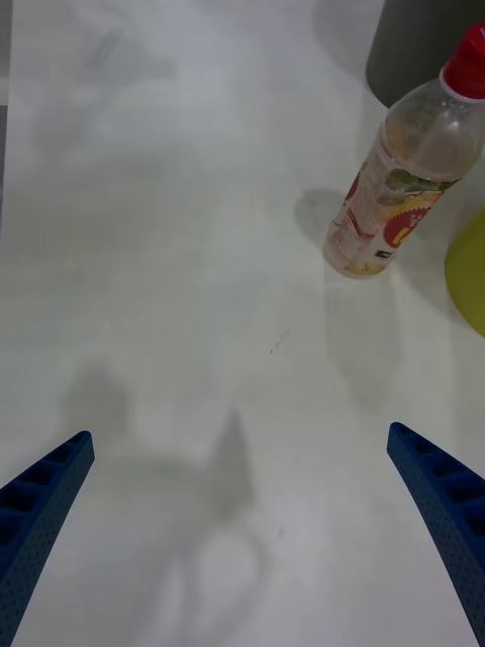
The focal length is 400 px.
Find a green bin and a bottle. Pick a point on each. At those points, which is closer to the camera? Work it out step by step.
Green bin: pixel (470, 274), depth ≈ 36.2 cm
Bottle: pixel (399, 193), depth ≈ 27.5 cm
Depths: 27.5 < 36.2
Closer to the camera: bottle
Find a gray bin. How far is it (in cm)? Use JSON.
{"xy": [425, 45], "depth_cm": 39.9}
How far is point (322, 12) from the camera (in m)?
0.532
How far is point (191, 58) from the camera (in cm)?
47.0
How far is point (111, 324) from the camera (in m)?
0.340
